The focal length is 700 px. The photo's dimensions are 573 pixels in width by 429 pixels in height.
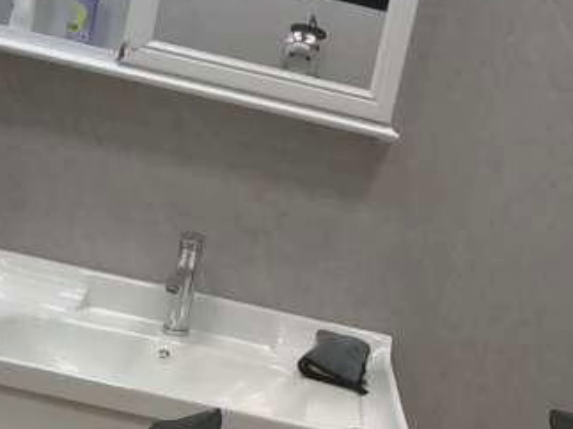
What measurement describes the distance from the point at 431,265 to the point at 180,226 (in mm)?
490

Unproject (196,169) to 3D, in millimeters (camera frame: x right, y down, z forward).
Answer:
(-169, -83, 1348)

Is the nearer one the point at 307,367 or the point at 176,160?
the point at 307,367

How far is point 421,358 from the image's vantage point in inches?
52.59

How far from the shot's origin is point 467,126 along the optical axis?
130.3 centimetres

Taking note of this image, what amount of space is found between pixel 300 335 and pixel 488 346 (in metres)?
0.37

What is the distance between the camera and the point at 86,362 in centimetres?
123.0

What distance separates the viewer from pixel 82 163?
1.37 metres

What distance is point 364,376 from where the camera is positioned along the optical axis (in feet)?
3.94

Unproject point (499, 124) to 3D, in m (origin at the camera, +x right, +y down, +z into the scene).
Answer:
(0.403, -0.169, 1.298)

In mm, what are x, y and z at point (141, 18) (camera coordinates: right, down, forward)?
(-243, -329, 1226)

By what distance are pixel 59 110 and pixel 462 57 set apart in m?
0.76

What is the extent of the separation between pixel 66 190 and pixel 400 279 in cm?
65.9

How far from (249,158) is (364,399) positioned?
1.663ft

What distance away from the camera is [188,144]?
4.418 feet

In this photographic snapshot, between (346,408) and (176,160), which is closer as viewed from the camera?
(346,408)

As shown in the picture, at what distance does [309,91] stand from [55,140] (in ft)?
1.65

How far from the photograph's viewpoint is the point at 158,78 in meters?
1.22

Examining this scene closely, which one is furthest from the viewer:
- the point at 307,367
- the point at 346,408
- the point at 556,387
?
the point at 556,387

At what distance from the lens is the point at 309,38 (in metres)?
1.25

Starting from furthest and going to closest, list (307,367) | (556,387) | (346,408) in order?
(556,387) > (307,367) > (346,408)

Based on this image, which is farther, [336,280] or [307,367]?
[336,280]

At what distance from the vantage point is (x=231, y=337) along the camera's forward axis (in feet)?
4.37
